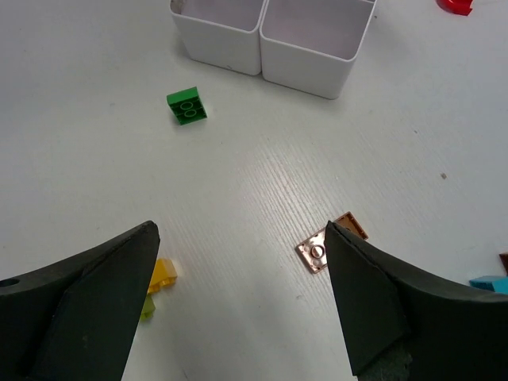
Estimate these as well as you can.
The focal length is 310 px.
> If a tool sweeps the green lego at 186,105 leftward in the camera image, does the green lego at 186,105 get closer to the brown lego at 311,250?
No
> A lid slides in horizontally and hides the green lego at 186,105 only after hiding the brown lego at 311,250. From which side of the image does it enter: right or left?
Right
